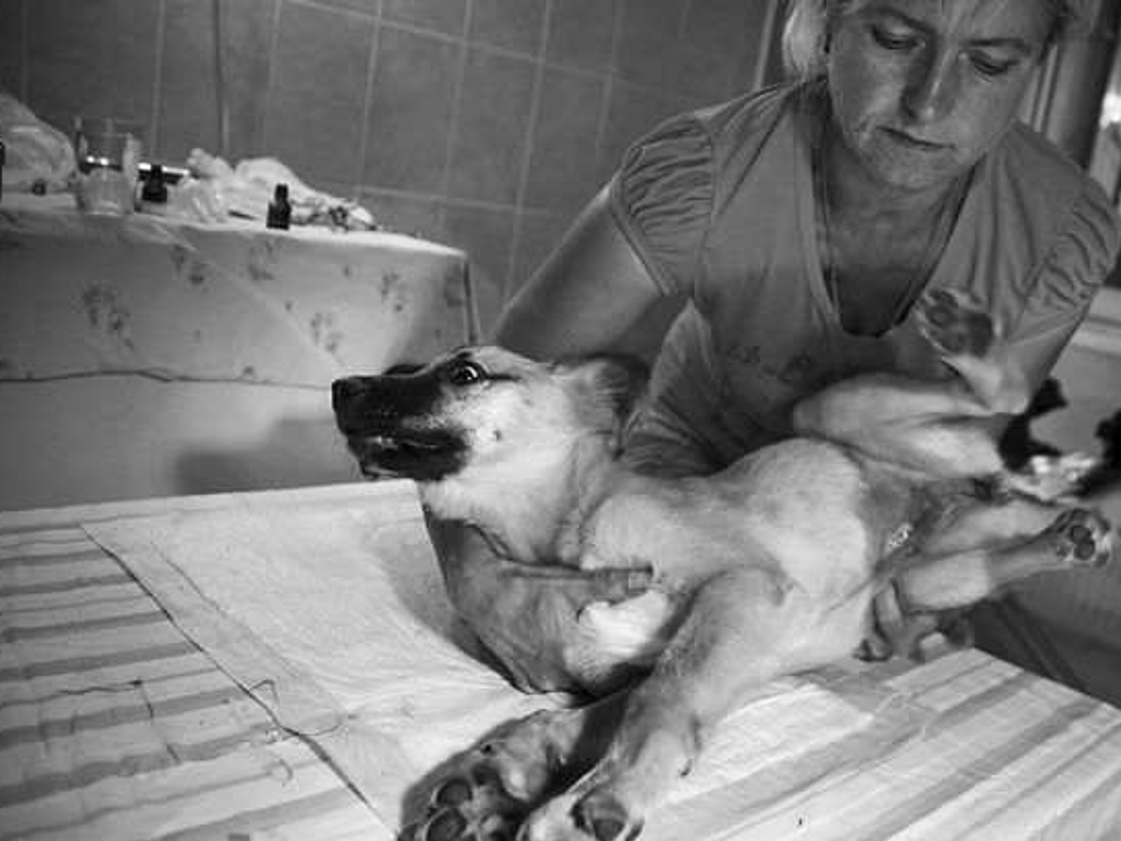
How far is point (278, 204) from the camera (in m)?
2.672
